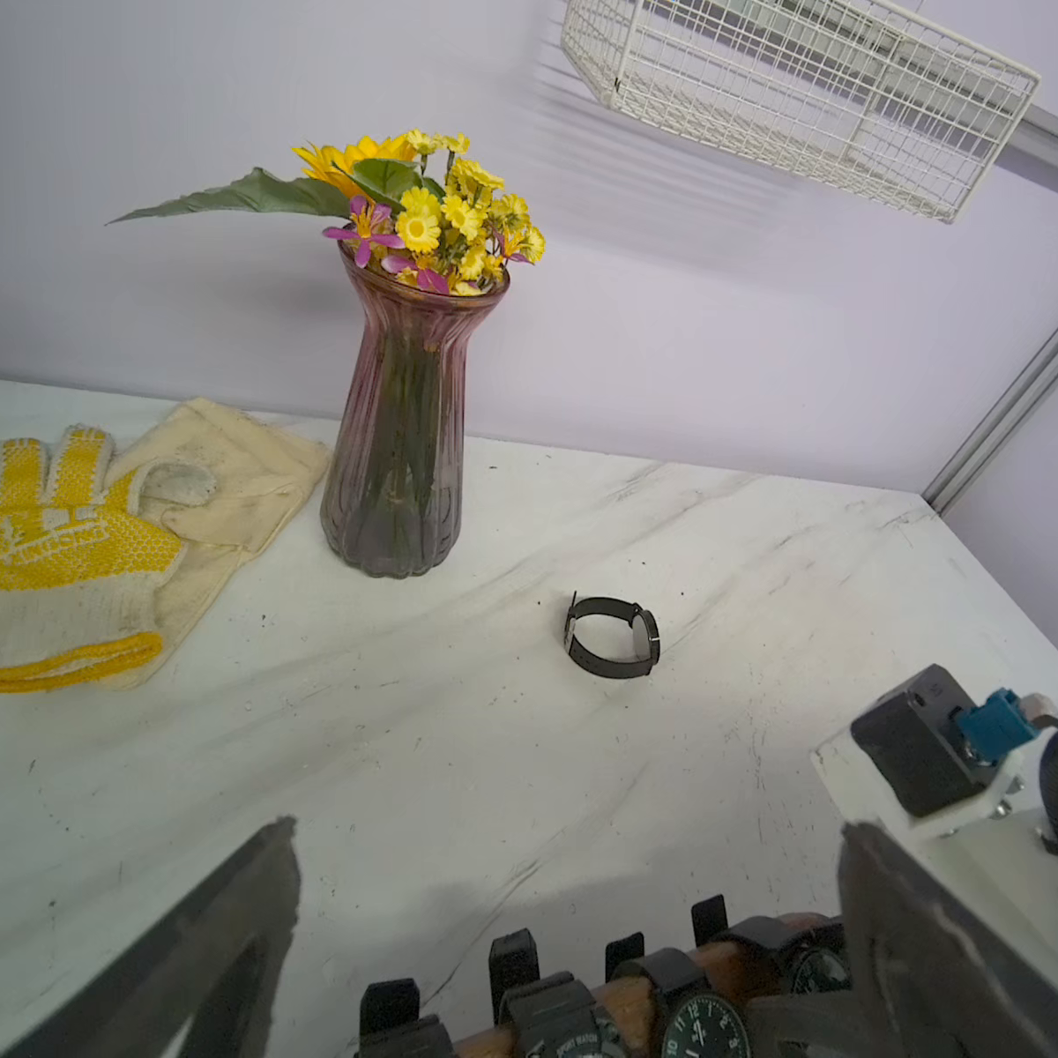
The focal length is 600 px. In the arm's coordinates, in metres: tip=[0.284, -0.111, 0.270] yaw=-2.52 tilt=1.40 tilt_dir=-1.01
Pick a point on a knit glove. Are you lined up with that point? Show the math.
Knit glove: at (45, 540)
Going straight down, the gripper lands: below the image
Error right in the image ≈ -0.258 m
Error up in the image ≈ 0.229 m
Image right, in the arm's axes = (cos(yaw), sin(yaw)) = (cos(-2.52), sin(-2.52)) = (-0.813, -0.582)
Image up, in the arm's axes = (-sin(yaw), cos(yaw)) = (0.582, -0.813)
Move = error right × image right + error up × image up = -0.258 × (-0.813, -0.582) + 0.229 × (0.582, -0.813) = (0.343, -0.036) m
New position = tip + move = (0.284, -0.111) + (0.343, -0.036) = (0.627, -0.147) m
Length of the move = √(0.343² + (-0.036)²) = 0.345 m
Lined up (within 0.02 m)? 0.345 ≥ 0.02, so no
